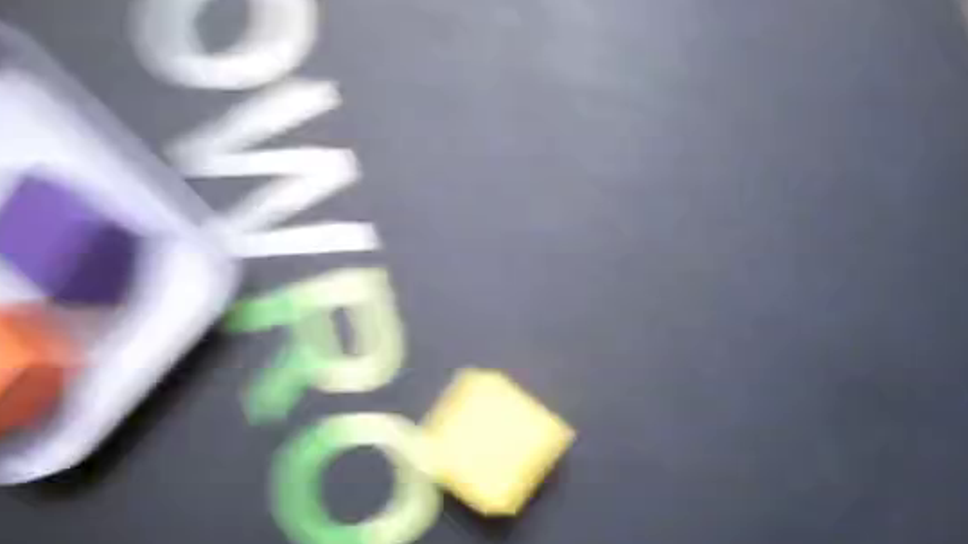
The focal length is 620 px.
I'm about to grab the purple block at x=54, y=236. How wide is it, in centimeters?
2.5 centimeters
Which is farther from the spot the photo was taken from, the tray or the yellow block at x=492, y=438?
the tray
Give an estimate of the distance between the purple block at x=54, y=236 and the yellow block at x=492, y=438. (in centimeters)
12.4 centimeters
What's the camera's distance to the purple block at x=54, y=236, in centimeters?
16.1 centimeters
